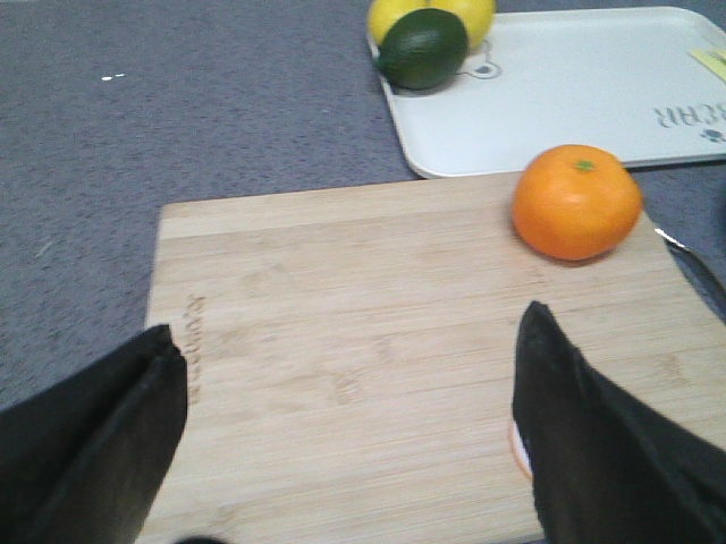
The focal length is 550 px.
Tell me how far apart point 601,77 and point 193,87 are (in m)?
0.389

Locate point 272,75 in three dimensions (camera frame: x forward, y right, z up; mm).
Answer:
(535, -87, 165)

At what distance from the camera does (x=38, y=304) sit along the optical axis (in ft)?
1.121

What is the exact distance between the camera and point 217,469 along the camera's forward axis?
25.9cm

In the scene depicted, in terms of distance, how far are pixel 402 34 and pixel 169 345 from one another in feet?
1.421

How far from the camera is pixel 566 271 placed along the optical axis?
35.0cm

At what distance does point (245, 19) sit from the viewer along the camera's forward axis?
61.6 cm

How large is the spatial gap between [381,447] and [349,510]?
3.2 cm

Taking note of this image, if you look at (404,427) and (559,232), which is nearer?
(404,427)

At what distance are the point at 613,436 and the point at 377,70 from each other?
0.506 metres

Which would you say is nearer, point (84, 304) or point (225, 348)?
point (225, 348)

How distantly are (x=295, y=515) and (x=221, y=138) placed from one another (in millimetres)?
313

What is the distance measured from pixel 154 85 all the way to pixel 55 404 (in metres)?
0.497

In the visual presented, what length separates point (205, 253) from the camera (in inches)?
13.83

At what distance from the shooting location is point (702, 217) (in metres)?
0.411

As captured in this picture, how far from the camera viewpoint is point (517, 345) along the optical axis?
4.50 inches

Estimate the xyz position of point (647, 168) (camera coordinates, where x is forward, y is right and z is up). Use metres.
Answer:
(0.451, 0.228, 0.063)

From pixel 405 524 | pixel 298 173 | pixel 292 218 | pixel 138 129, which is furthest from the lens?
pixel 138 129

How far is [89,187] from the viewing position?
0.417 m

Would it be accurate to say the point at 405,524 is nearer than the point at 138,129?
Yes

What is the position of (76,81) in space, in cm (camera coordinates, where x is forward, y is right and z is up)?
(51.9, -26.6, 15.4)

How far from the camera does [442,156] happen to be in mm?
448

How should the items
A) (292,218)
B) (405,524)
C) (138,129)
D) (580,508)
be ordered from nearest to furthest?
(580,508)
(405,524)
(292,218)
(138,129)
